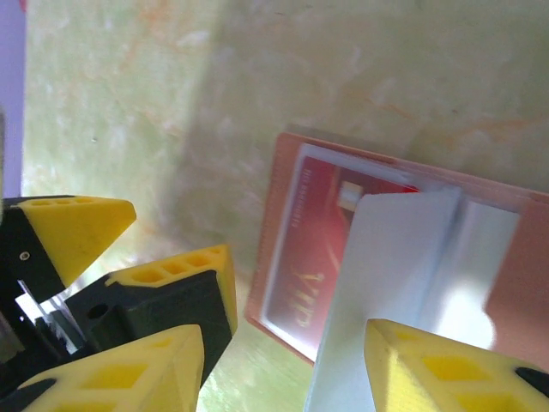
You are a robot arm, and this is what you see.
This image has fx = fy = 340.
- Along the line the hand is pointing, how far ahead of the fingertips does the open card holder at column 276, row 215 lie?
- Along the gripper's pointing direction, the open card holder at column 276, row 215 lies ahead of the fingertips by 3.4 in.
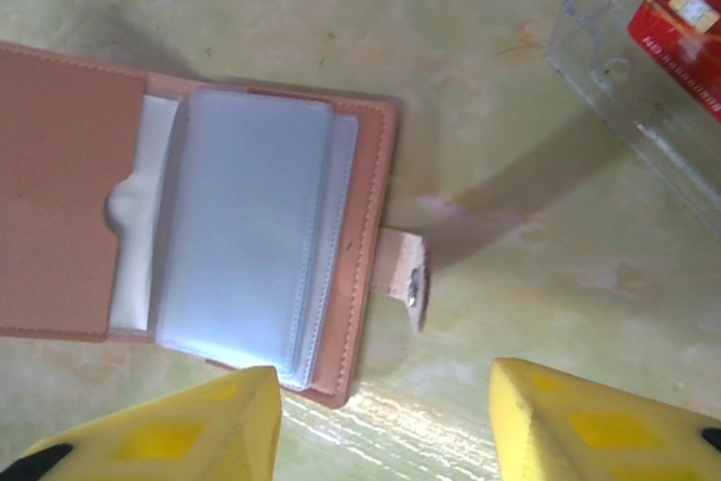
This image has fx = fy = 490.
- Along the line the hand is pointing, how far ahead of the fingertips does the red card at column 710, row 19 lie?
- Along the gripper's pointing direction, the red card at column 710, row 19 lies ahead of the fingertips by 1.8 in.
